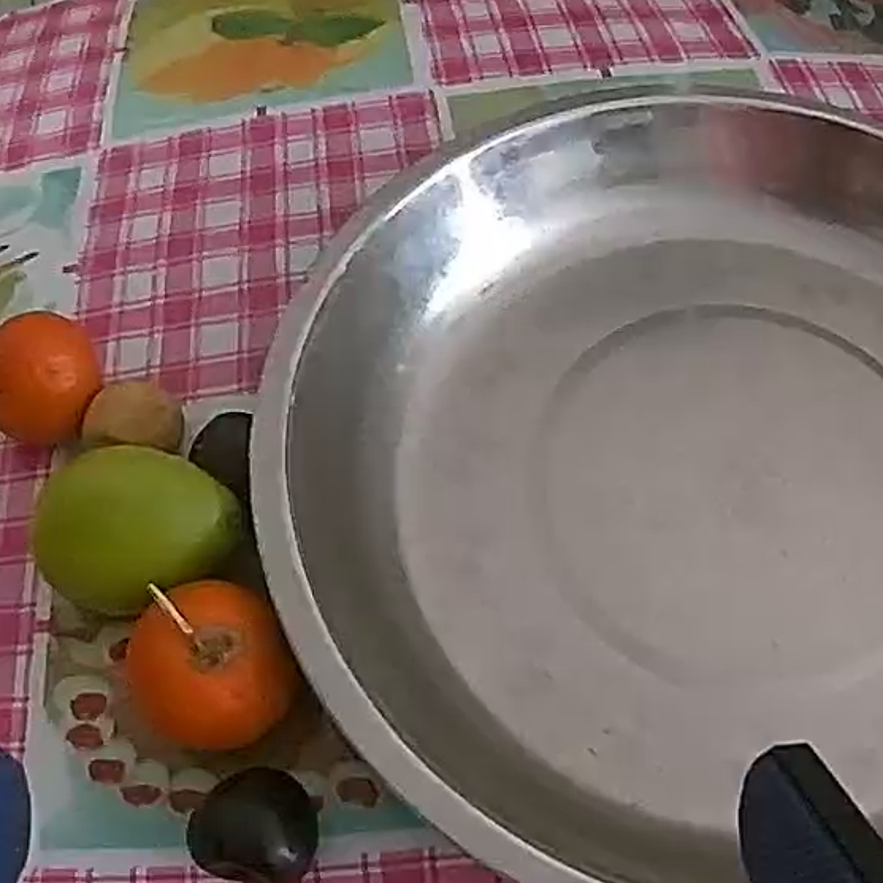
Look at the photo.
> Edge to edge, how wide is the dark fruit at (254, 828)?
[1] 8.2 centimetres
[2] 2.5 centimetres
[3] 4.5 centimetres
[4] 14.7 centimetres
2
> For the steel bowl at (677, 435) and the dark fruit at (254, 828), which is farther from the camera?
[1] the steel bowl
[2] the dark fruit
1
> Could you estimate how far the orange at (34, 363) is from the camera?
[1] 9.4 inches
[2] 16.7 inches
1
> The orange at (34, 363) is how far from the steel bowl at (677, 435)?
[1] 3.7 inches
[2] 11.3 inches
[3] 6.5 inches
3
